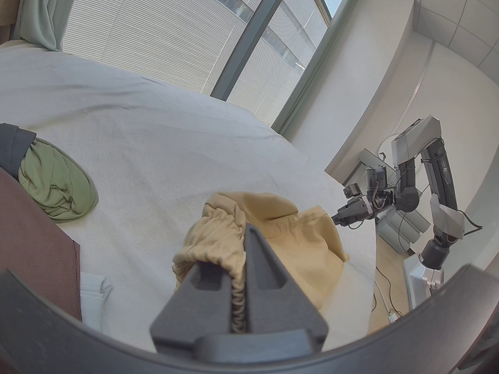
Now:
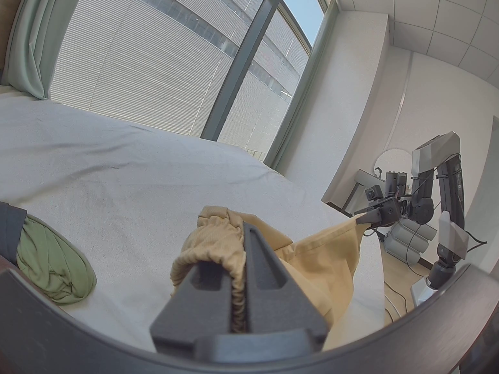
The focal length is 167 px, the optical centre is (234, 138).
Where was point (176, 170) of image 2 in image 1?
[186, 117]
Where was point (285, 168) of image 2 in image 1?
[292, 136]
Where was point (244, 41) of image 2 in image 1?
[260, 5]
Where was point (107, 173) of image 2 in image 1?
[118, 112]
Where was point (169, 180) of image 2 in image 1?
[178, 124]
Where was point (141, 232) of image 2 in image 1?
[148, 163]
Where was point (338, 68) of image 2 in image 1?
[357, 43]
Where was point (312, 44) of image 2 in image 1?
[333, 15]
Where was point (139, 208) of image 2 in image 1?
[148, 143]
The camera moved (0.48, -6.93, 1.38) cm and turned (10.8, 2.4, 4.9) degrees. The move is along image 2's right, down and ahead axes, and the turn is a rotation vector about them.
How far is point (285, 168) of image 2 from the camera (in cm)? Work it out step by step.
In image 1: (292, 136)
Lens distortion: small
Without the rotation = (292, 136) rotated by (-10.8, -2.4, -4.9) degrees = (286, 163)
Disparity in y = 163 − 168 = -5 px, too small to triangulate
Depth ≈ 213.5 cm
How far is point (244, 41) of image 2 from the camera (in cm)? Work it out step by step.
In image 1: (260, 5)
Lens distortion: too large to triangulate
Depth ≈ 146.9 cm
